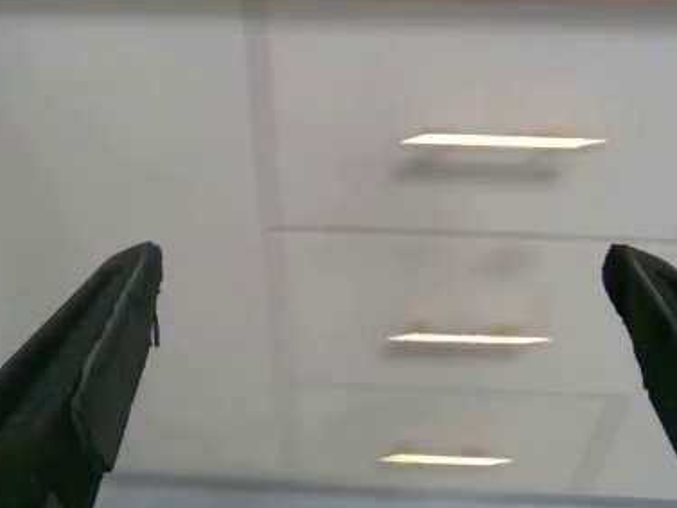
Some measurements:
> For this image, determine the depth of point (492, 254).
60.7 centimetres.
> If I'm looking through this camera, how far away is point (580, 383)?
72.7 centimetres.
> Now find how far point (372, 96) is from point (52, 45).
26.6 centimetres.
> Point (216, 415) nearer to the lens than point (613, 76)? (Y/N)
N.
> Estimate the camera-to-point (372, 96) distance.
51.0 centimetres.
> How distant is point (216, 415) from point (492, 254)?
41.9 centimetres.
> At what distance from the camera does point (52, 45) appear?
48.8 centimetres.
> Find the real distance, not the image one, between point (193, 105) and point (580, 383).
55.9 centimetres.
